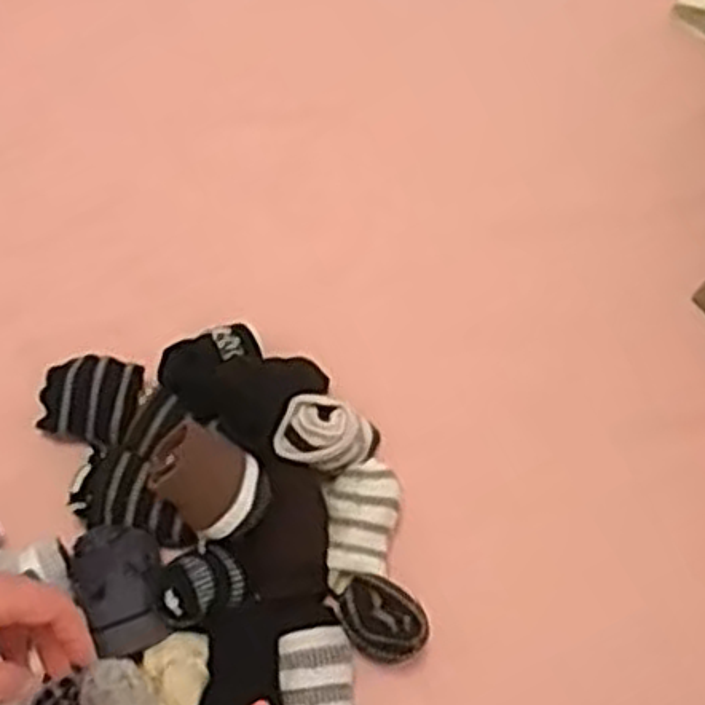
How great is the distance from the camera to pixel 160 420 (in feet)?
2.45

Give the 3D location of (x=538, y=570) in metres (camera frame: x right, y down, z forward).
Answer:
(0.138, 0.162, 0.774)

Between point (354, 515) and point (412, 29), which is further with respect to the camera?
point (412, 29)

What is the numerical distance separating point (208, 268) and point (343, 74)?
21.5 cm

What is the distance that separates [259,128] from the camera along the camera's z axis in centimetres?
88.2

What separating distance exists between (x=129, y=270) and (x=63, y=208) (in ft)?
0.28

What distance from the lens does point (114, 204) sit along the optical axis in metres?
0.86

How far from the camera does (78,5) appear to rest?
0.88m

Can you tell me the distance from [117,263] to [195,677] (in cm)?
34.3

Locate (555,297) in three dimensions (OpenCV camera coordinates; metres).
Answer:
(0.170, -0.047, 0.866)

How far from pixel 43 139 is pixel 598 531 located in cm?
56.5

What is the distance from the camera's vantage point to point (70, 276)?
2.736 ft

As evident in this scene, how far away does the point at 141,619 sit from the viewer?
2.303 ft

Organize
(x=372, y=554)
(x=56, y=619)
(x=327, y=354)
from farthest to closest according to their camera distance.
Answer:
1. (x=327, y=354)
2. (x=372, y=554)
3. (x=56, y=619)

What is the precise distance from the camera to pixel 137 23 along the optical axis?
87.7cm

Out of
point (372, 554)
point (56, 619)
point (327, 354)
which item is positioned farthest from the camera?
point (327, 354)

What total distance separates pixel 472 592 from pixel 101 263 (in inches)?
15.66

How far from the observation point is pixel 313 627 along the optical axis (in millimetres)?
714

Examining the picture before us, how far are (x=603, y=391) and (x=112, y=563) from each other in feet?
1.34

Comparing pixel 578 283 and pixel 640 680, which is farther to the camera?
pixel 578 283

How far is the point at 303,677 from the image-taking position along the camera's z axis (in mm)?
700

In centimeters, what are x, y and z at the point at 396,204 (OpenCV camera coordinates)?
(3.7, -12.9, 88.7)

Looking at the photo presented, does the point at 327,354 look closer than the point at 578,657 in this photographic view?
No
